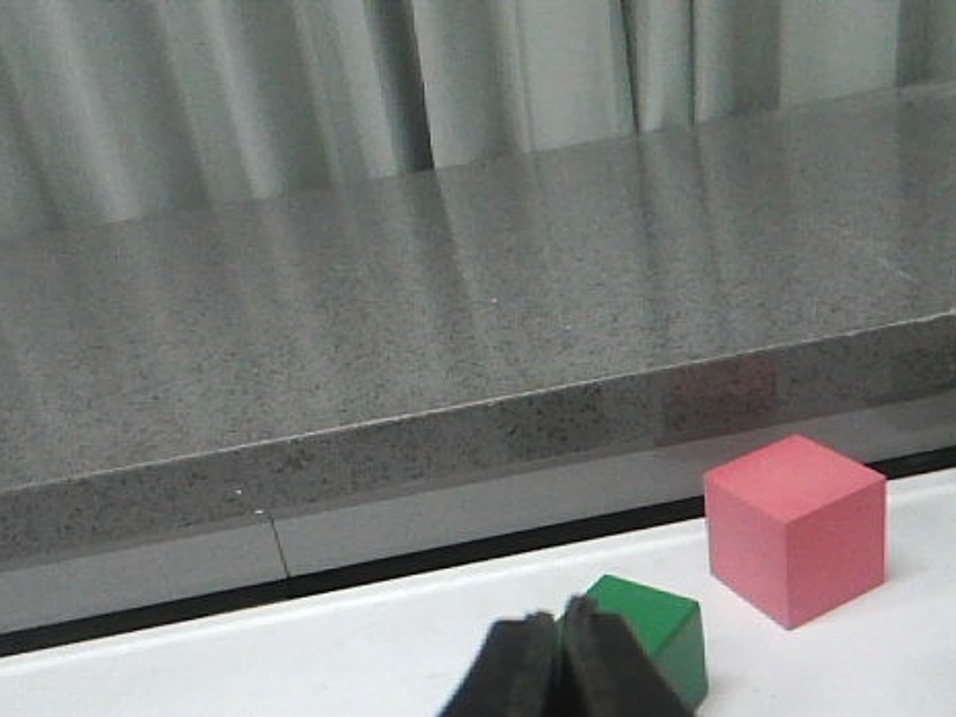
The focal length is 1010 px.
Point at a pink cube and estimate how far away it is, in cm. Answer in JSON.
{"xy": [794, 509], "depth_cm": 45.3}
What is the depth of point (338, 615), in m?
0.538
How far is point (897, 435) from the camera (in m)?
0.559
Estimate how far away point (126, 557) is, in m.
0.541
